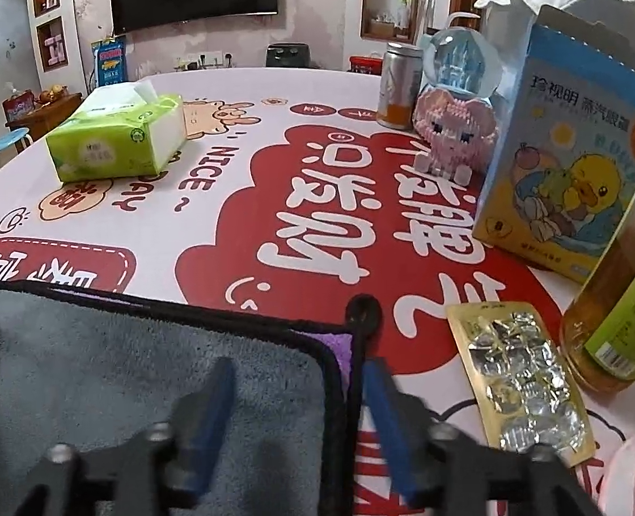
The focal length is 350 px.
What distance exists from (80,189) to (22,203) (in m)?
0.09

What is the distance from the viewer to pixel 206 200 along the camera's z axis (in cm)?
28.4

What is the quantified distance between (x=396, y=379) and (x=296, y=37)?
80.05 inches

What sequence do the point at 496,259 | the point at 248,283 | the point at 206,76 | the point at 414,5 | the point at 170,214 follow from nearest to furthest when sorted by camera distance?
the point at 248,283
the point at 496,259
the point at 170,214
the point at 206,76
the point at 414,5

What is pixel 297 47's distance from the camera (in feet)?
5.20

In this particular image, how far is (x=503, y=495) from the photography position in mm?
61

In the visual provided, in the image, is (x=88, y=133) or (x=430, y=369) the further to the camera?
(x=88, y=133)

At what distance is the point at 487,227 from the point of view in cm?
25.2

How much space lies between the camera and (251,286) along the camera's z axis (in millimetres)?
214

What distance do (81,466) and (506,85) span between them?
0.46 metres

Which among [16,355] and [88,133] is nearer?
[16,355]

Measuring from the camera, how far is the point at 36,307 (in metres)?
0.17

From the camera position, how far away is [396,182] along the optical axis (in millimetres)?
323

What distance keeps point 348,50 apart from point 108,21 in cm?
161.2

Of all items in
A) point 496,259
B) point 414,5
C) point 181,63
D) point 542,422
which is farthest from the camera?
point 181,63

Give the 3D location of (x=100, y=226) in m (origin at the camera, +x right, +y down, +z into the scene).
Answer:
(-0.184, -0.029, 0.254)

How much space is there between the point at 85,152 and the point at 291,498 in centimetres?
35.2

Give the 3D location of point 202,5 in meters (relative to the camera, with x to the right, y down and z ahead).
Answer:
(-0.642, -1.476, 1.543)

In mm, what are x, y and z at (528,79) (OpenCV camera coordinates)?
(136, -116, 172)

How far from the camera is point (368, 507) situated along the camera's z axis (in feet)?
0.39

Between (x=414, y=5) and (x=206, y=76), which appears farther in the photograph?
(x=414, y=5)

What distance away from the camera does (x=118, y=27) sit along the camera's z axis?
1605 mm

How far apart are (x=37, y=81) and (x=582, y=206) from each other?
3263 mm
